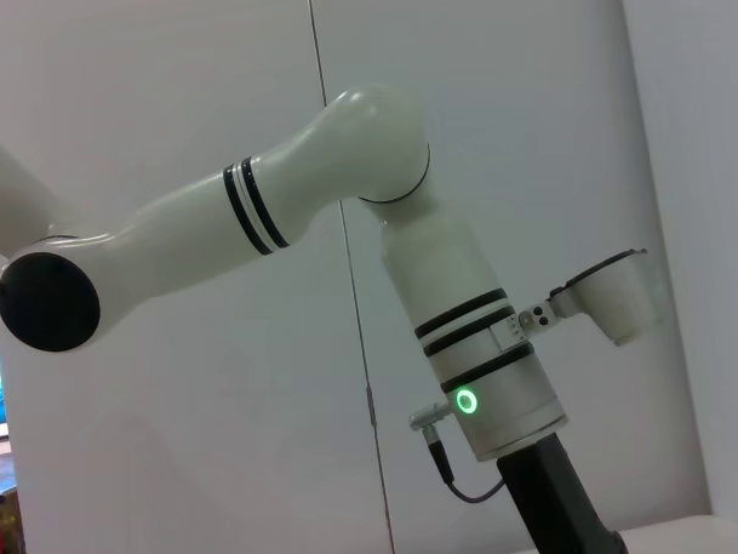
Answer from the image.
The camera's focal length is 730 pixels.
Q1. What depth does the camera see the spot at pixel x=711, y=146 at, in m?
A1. 0.730

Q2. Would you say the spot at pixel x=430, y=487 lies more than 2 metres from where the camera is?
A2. no

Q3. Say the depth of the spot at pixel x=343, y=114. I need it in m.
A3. 0.393

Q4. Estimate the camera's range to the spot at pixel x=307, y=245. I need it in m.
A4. 0.805

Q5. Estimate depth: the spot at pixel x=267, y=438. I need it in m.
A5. 0.800

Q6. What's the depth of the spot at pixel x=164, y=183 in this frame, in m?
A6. 0.792

